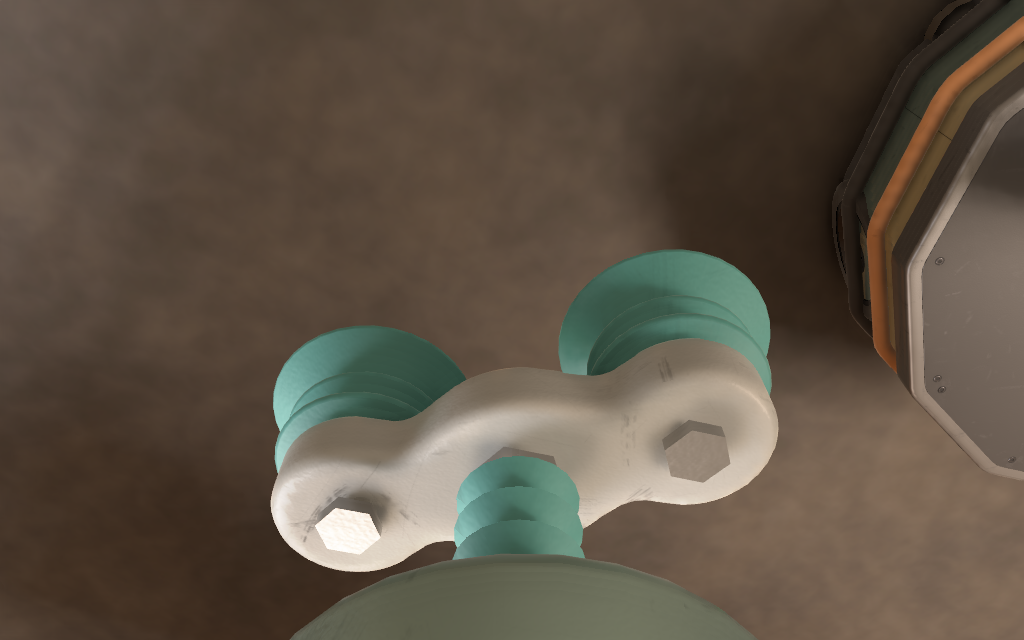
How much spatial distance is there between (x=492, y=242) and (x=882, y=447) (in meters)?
0.641

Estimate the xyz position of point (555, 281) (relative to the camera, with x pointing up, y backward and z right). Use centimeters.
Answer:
(4.9, -104.8, 5.5)

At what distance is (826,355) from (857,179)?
1.009ft

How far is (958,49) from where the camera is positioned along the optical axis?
801 millimetres

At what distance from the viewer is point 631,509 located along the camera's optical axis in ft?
4.089

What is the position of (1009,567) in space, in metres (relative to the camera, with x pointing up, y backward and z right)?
(-0.391, -1.314, 0.786)

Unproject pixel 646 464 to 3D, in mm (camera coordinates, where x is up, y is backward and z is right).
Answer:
(-19, -110, 18)

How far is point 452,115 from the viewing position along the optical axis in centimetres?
93.9

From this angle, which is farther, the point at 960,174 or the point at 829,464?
the point at 829,464

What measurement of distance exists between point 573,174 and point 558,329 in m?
0.213

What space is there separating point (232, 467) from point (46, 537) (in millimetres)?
336

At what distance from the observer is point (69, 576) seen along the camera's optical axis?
1312mm

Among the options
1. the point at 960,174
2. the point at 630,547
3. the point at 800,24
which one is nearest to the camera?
the point at 960,174

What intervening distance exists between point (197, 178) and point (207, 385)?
0.982ft

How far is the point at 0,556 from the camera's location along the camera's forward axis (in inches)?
50.75

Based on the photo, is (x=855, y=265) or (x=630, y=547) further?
(x=630, y=547)

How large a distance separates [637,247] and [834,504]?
21.15 inches

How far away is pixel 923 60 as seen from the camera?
2.669 feet

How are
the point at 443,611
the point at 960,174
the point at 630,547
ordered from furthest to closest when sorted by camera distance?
1. the point at 630,547
2. the point at 960,174
3. the point at 443,611

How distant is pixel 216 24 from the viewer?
2.912 ft

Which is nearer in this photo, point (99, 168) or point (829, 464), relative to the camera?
point (99, 168)

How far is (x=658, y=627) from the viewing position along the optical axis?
6.3 cm

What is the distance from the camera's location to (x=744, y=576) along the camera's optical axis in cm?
132.1
